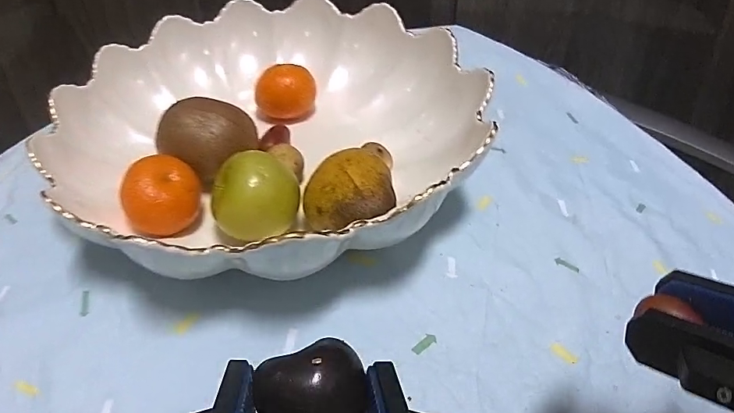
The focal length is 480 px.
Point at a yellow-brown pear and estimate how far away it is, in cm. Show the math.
Location: (349, 190)
Opposite edges: (302, 199), (392, 178)
Span in pixels = √((392 − 302)² + (199 − 178)²) = 92 px
Real span ≈ 4.6 cm
Depth = focal length × real span / span in pixels = 480 × 4.6 / 92 = 24.0 cm
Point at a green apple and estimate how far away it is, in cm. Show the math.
Location: (255, 196)
Opposite edges: (210, 205), (300, 186)
Span in pixels = √((300 − 210)² + (205 − 186)²) = 92 px
Real span ≈ 4.7 cm
Depth = focal length × real span / span in pixels = 480 × 4.7 / 92 = 24.5 cm
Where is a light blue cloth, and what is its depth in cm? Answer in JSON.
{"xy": [129, 348], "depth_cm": 22.6}
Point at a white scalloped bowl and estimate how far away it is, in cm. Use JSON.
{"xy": [378, 59], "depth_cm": 34.6}
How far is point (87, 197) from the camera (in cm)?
25.3
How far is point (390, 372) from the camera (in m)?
0.113
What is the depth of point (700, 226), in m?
0.255
